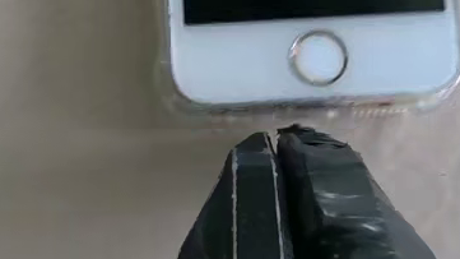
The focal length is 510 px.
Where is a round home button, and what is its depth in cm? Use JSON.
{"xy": [320, 55], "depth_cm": 9.6}
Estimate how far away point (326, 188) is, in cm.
7.0
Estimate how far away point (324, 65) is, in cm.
9.6
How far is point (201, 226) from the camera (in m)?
0.067
